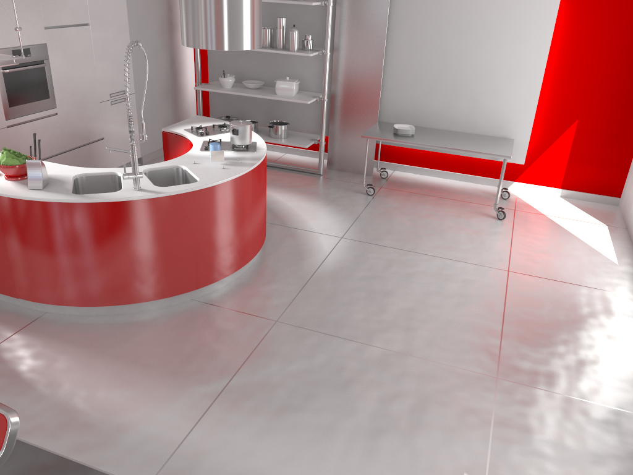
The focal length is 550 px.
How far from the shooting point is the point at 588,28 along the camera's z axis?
568 cm

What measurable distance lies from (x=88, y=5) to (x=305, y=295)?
12.3 feet

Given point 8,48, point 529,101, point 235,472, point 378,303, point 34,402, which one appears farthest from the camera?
point 529,101

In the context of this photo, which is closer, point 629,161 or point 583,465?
point 583,465

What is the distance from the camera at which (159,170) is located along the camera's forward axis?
4031 mm

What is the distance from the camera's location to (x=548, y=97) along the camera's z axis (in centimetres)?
606

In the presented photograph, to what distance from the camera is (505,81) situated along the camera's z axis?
5.87 metres

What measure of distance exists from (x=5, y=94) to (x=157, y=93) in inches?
86.6

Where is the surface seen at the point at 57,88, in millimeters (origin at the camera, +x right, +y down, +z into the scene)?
(-2500, -1439, 5284)

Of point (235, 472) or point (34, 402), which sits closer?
point (235, 472)

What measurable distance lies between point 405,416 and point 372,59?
4.35 m

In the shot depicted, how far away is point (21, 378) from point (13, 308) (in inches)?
32.4

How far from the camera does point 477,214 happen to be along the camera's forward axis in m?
5.81

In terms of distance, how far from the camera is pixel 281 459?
276 centimetres

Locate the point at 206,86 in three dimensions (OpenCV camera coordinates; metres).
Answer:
(-1.32, -1.82, 6.61)

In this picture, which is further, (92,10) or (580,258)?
(92,10)

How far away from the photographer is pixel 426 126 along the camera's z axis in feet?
20.9

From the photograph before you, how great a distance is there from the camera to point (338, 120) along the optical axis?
21.7ft

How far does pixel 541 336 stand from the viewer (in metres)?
3.85

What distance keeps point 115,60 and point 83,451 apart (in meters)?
4.51

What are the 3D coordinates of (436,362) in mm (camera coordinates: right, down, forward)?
(773, 804, 3523)

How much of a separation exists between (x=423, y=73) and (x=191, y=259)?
12.0 feet

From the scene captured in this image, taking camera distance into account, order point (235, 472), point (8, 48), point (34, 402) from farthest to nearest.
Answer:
1. point (8, 48)
2. point (34, 402)
3. point (235, 472)
